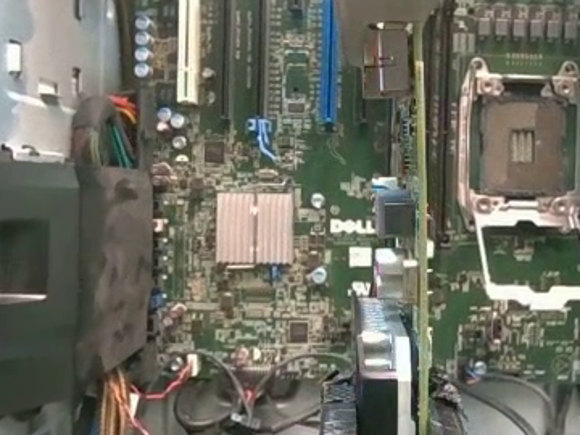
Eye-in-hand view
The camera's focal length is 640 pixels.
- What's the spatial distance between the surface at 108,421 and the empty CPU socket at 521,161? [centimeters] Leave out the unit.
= 26.5
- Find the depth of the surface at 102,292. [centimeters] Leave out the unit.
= 29.7
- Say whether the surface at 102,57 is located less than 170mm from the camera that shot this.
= No.
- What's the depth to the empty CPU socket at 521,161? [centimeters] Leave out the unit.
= 36.6
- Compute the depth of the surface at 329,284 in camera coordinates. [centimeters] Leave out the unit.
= 38.0
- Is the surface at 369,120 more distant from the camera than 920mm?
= No.
